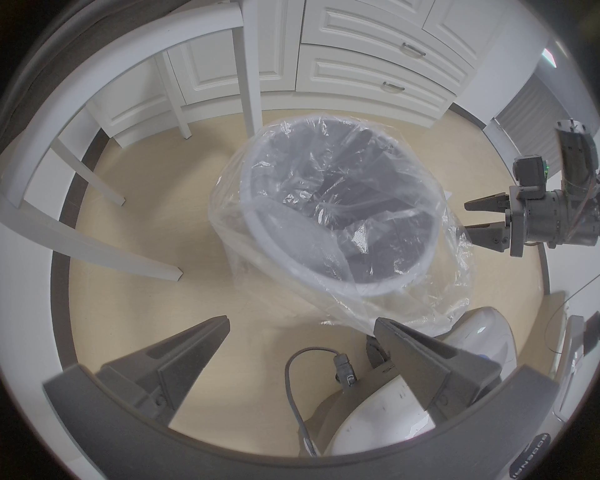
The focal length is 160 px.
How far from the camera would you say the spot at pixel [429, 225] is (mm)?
154
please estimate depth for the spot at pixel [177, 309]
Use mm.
303
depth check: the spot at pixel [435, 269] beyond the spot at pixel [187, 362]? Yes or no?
Yes
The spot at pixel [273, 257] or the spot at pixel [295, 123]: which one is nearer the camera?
spot at pixel [273, 257]
